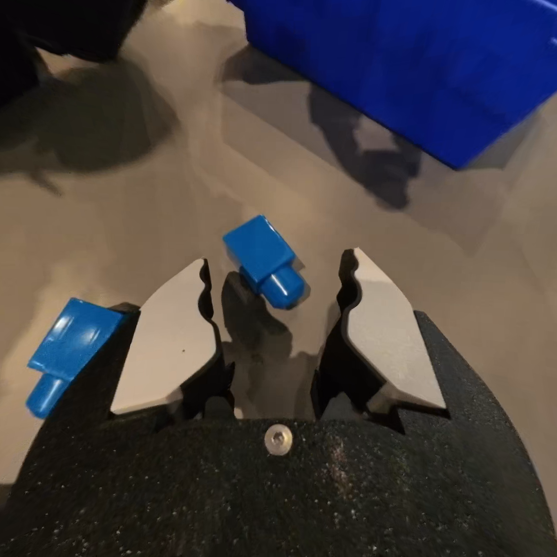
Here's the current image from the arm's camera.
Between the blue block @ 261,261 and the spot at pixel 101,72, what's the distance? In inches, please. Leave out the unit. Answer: 10.5
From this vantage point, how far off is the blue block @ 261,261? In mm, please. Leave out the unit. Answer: 145
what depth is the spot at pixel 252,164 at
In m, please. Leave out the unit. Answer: 0.208
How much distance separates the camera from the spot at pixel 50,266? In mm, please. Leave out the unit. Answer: 165
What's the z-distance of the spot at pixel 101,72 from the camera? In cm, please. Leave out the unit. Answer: 22.9
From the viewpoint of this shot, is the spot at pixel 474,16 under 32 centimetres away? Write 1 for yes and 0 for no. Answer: 1
